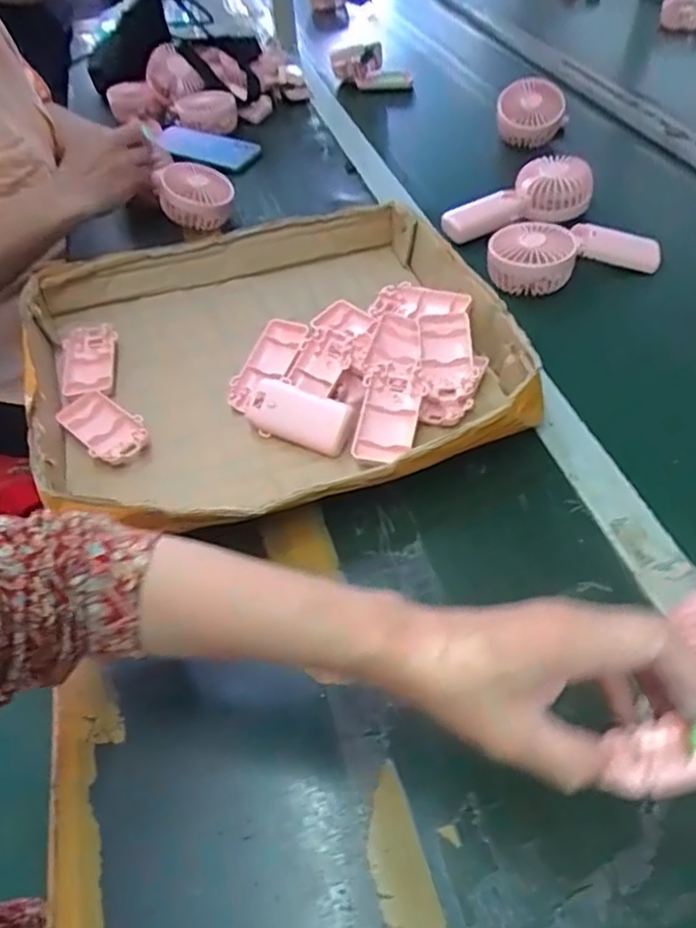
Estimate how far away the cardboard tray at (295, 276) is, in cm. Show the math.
Endpoints: (30, 443), (533, 346)
Actual size: about 46.2 cm
Size in the image = sqrt((533 - 30)^2 + (443 - 346)^2) = 512 px
Focal length: about 650 px
Depth = focal length * actual size / size in the image = 650 * 46.2 / 512 = 58.7 cm
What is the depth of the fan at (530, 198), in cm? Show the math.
Endpoints: (441, 217), (593, 186)
Actual size: about 18.8 cm
Size in the image = sqrt((593 - 441)^2 + (217 - 186)^2) = 155 px
Depth = focal length * actual size / size in the image = 650 * 18.8 / 155 = 78.8 cm
